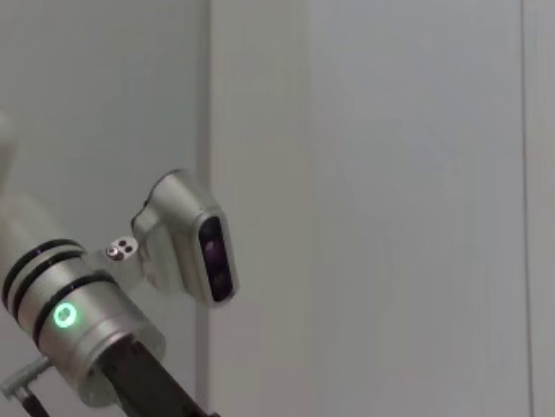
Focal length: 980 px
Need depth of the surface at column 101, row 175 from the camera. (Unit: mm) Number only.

1444

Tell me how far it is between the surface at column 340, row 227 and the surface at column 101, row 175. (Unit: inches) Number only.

21.7

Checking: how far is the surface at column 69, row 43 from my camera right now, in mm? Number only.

1444

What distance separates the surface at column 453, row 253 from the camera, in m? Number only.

0.814

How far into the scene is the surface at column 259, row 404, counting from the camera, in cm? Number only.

122.8

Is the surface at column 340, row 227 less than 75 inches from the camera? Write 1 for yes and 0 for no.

1

